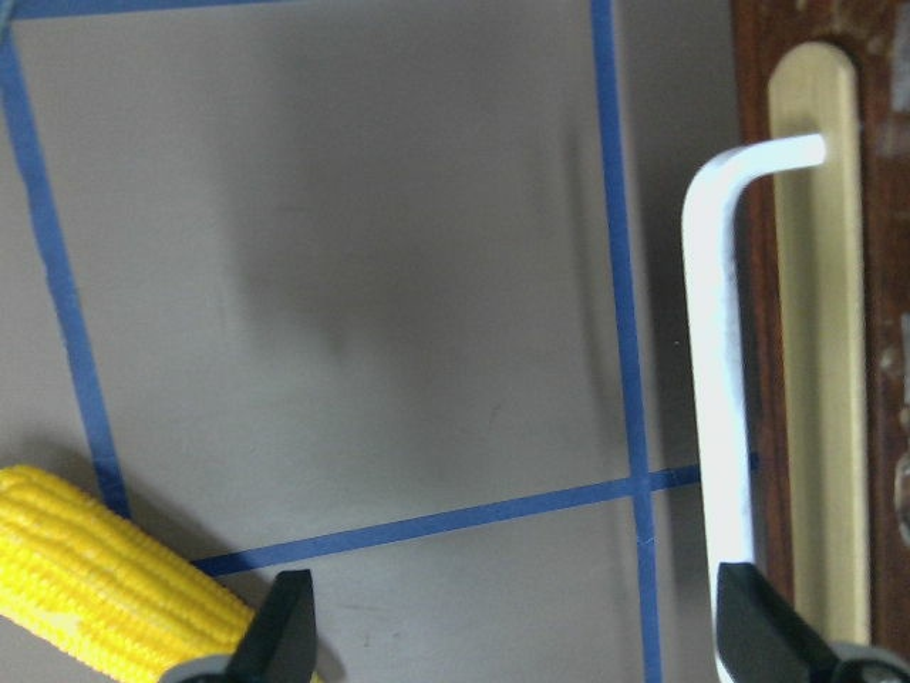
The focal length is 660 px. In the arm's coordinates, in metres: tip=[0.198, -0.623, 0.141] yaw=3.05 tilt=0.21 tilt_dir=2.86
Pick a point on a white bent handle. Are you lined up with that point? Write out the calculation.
White bent handle: at (708, 241)
Going straight down, the gripper lands at: (422, 420)
Offset right in the picture ≈ 0.053 m
Offset up in the picture ≈ 0.081 m
Picture right, in the arm's axes = (cos(yaw), sin(yaw)) = (cos(3.05), sin(3.05)) = (-0.996, 0.091)
Picture up, in the arm's axes = (-sin(yaw), cos(yaw)) = (-0.091, -0.996)
Move = offset right * picture right + offset up * picture up = 0.053 * (-0.996, 0.091) + 0.081 * (-0.091, -0.996) = (-0.060, -0.076) m
New position = tip + move = (0.198, -0.623) + (-0.060, -0.076) = (0.138, -0.699) m
Length of the move = sqrt((-0.060)^2 + (-0.076)^2) = 0.097 m
Lined up (within 0.02 m)? 0.097 >= 0.02, so no
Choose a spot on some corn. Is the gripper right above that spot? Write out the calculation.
Corn: at (90, 584)
Going straight down, the gripper lands at: (422, 420)
Offset right in the picture ≈ -0.135 m
Offset up in the picture ≈ -0.042 m
Picture right, in the arm's axes = (cos(yaw), sin(yaw)) = (cos(3.05), sin(3.05)) = (-0.996, 0.091)
Picture up, in the arm's axes = (-sin(yaw), cos(yaw)) = (-0.091, -0.996)
Move = offset right * picture right + offset up * picture up = -0.135 * (-0.996, 0.091) + (-0.042) * (-0.091, -0.996) = (0.138, 0.030) m
New position = tip + move = (0.198, -0.623) + (0.138, 0.030) = (0.336, -0.593) m
Length of the move = sqrt(0.138^2 + 0.030^2) = 0.141 m
Lined up (within 0.02 m)? 0.141 >= 0.02, so no
